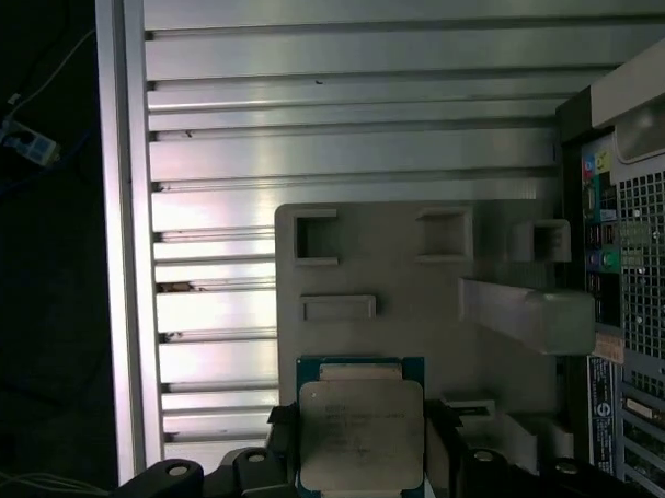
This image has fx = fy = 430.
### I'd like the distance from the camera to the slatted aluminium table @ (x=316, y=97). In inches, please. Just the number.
13.5

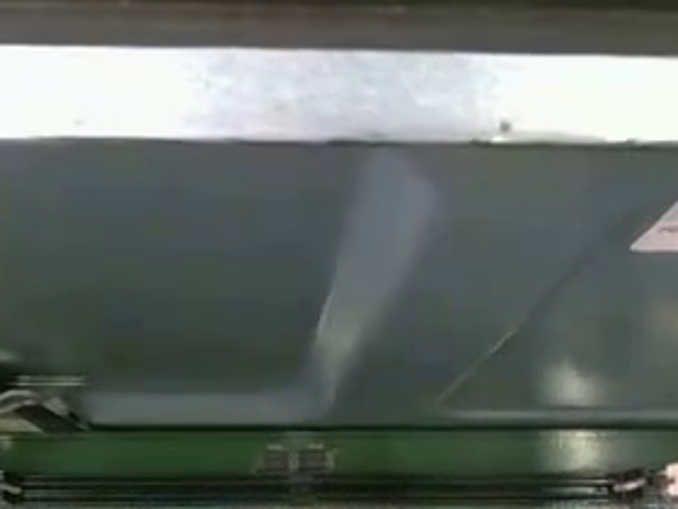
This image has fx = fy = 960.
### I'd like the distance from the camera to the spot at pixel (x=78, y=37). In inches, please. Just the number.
2.6

